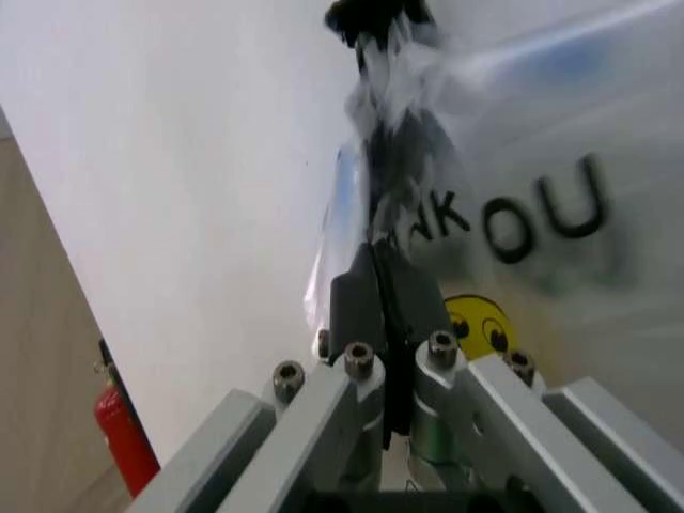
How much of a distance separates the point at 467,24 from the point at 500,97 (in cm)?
5.9

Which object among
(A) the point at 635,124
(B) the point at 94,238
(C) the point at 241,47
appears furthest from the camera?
(B) the point at 94,238

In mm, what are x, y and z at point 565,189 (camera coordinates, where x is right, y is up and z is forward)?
(138, 32, 209)

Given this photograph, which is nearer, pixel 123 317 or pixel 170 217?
pixel 170 217

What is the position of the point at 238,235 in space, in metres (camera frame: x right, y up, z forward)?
(-0.123, 0.023, 0.430)

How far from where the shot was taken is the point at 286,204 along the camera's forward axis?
1.235 feet

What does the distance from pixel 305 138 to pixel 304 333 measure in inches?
6.74

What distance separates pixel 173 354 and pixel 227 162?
32.3 cm

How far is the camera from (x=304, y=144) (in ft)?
1.129

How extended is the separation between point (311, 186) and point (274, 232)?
0.073 m

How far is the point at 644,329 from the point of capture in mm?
199

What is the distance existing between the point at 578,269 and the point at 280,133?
0.272 metres

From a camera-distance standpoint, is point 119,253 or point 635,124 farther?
point 119,253

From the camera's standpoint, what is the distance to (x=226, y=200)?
42.6 centimetres

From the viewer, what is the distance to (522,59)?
20.7 cm

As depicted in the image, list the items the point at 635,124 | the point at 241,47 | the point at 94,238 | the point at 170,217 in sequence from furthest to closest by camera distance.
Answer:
the point at 94,238
the point at 170,217
the point at 241,47
the point at 635,124

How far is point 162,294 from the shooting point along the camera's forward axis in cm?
56.6

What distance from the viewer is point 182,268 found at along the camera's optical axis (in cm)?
51.6

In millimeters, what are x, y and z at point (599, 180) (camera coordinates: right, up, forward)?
(152, 35, 200)

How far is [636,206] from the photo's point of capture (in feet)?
0.627

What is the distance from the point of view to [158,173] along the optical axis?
483 mm

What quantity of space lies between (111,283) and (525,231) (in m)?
0.704

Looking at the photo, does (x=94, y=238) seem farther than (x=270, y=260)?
Yes
